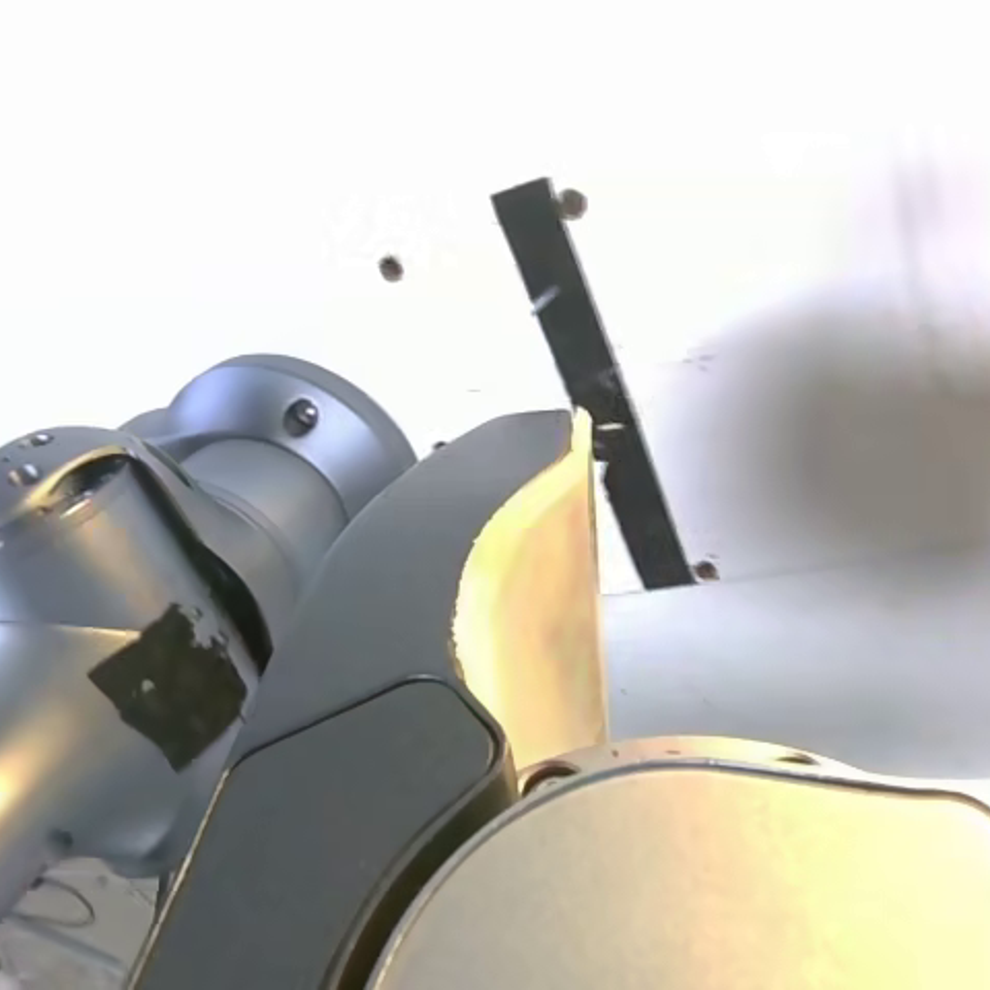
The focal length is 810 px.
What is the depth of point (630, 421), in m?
0.270
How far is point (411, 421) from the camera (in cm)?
29.0
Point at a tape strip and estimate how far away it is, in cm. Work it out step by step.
Location: (592, 378)
Endpoints: (519, 187), (674, 584)
Apparent size = sqrt((674 - 519)^2 + (584 - 187)^2) = 426 px
Real size: about 14.9 cm
Distance from the camera = focal length * real size / apparent size = 810 * 14.9 / 426 = 28.3 cm
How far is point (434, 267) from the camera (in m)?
0.257
